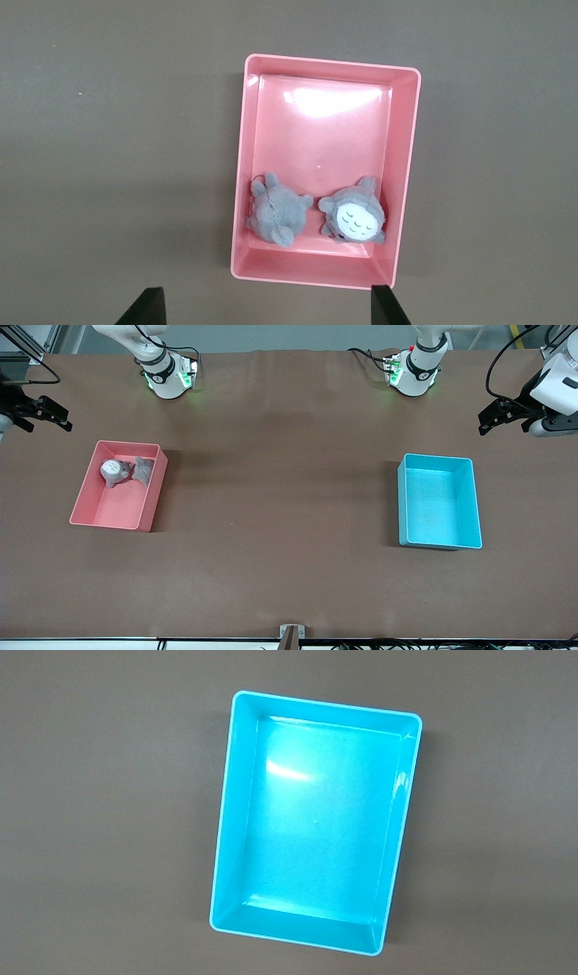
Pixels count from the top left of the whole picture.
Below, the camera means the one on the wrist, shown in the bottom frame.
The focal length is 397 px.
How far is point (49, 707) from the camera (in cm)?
60.7
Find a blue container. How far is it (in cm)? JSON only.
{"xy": [312, 843], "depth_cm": 62.0}
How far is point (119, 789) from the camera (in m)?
0.621
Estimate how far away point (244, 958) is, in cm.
65.5
